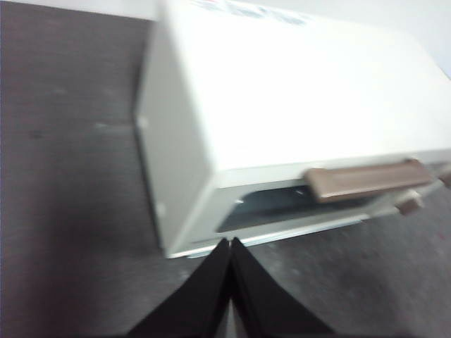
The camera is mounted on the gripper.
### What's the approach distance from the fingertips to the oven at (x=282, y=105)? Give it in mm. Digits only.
160

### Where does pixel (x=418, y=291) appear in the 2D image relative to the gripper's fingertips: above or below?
below

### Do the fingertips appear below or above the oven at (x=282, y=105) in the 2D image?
below

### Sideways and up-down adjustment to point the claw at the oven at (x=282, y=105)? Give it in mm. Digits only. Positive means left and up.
(-41, 28)

